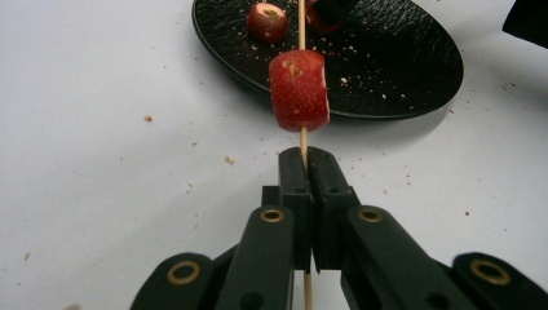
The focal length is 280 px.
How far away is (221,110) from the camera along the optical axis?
17.5cm

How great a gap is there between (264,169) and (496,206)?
139 mm

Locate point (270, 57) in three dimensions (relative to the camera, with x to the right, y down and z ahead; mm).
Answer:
(-3, -69, 196)

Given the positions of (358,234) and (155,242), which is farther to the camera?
(155,242)

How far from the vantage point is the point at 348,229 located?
0.07 m

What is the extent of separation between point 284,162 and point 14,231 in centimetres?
11.8

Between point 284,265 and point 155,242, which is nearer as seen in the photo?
point 284,265

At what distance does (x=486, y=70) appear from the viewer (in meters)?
0.26

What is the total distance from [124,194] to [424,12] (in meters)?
0.28

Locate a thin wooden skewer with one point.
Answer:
[301, 32]

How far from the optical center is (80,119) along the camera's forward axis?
155mm

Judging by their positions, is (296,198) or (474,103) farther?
(474,103)

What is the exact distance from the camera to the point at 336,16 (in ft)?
0.67

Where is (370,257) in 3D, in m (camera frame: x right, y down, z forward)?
(0.020, 0.021, 0.057)

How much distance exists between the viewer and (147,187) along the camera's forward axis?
0.14 metres

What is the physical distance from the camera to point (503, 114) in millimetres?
220

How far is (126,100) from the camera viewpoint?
16.8 cm

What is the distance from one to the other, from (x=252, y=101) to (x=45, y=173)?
11.7 cm
